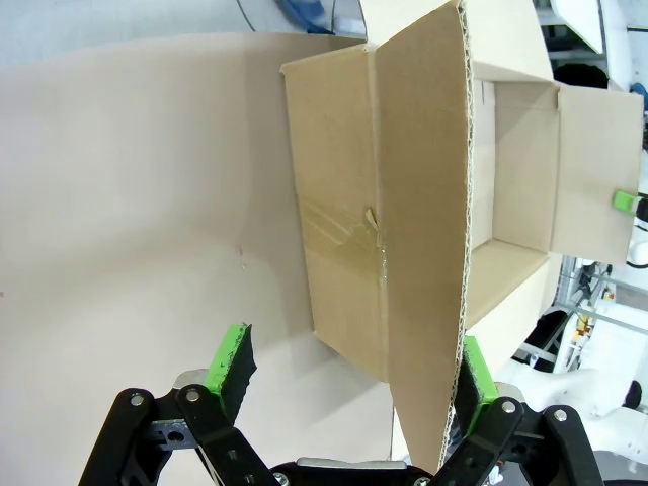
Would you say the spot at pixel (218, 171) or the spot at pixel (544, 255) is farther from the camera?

The farther one is the spot at pixel (544, 255).

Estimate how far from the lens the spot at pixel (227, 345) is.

Estimated at 12.2 cm.

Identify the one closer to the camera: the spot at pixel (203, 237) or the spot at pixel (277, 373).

Looks like the spot at pixel (203, 237).

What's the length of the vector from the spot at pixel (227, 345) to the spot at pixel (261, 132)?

Roughly 21.0 cm in a straight line.

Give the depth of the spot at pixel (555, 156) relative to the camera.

Roughly 39.2 cm.

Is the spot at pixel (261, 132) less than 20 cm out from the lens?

no

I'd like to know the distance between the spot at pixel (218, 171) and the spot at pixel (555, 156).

About 39.7 cm apart.

